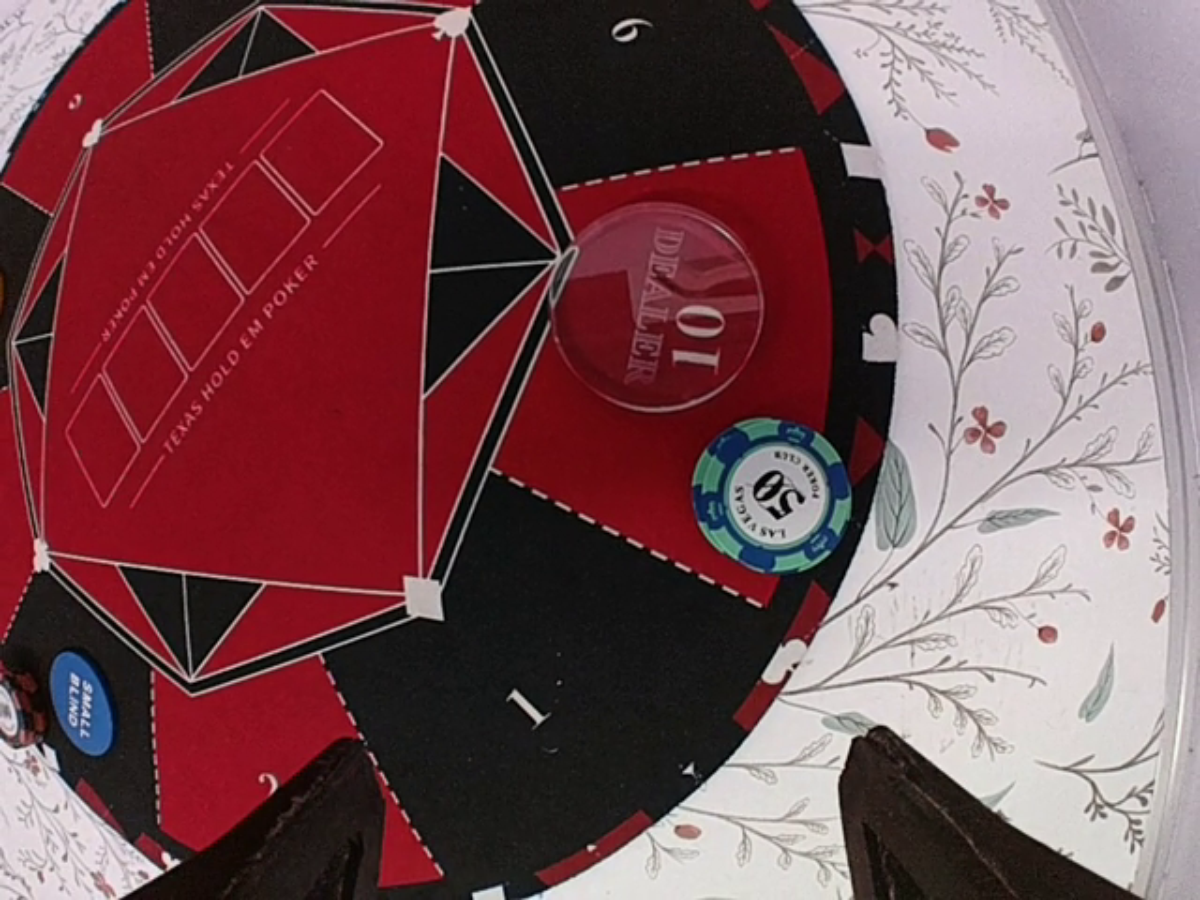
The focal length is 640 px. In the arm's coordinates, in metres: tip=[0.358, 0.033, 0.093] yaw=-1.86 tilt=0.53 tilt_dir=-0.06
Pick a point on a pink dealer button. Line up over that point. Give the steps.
Pink dealer button: pixel (657, 310)
Spot straight below the gripper: (648, 651)
Gap right in the picture ≈ 0.005 m
Gap up in the picture ≈ 0.095 m
Picture right, in the arm's axes = (cos(yaw), sin(yaw)) = (cos(-1.86), sin(-1.86)) = (-0.285, -0.958)
Picture up, in the arm's axes = (-sin(yaw), cos(yaw)) = (0.958, -0.285)
Move = gap right · picture right + gap up · picture up = 0.005 · (-0.285, -0.958) + 0.095 · (0.958, -0.285) = (0.090, -0.032) m
Goal = tip + move = (0.358, 0.033) + (0.090, -0.032) = (0.448, 0.001) m
Distance to move = √(0.090² + (-0.032)²) = 0.096 m
Lined up already (within 0.02 m)? 0.096 ≥ 0.02, so no
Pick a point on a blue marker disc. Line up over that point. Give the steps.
Blue marker disc: pixel (81, 694)
Spot straight below the gripper: (648, 651)
Gap right in the picture ≈ -0.245 m
Gap up in the picture ≈ -0.044 m
Picture right, in the arm's axes = (cos(yaw), sin(yaw)) = (cos(-1.86), sin(-1.86)) = (-0.285, -0.958)
Picture up, in the arm's axes = (-sin(yaw), cos(yaw)) = (0.958, -0.285)
Move = gap right · picture right + gap up · picture up = -0.245 · (-0.285, -0.958) + (-0.044) · (0.958, -0.285) = (0.028, 0.247) m
Goal = tip + move = (0.358, 0.033) + (0.028, 0.247) = (0.386, 0.280) m
Distance to move = √(0.028² + 0.247²) = 0.249 m
Lined up already (within 0.02 m)? 0.249 ≥ 0.02, so no
